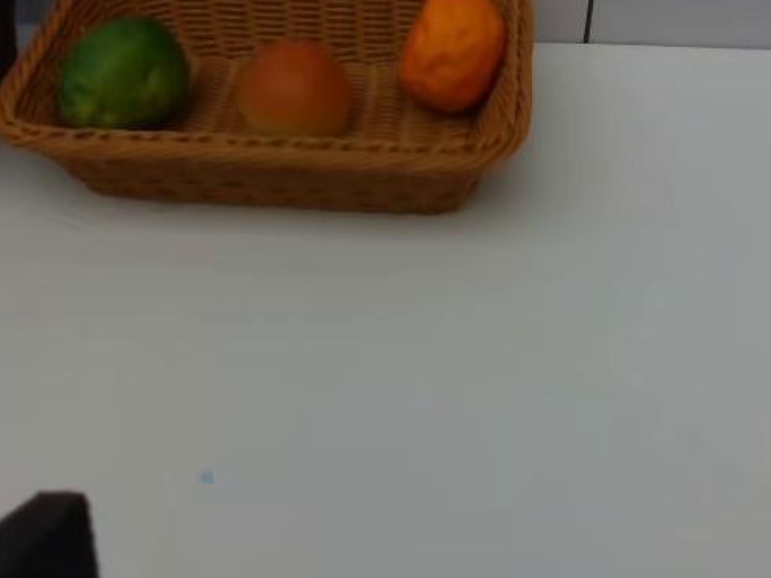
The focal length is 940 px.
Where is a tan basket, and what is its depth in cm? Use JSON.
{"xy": [275, 175], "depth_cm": 52.5}
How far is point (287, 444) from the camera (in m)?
0.448
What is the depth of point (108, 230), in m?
0.557
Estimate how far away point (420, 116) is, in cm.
61.2
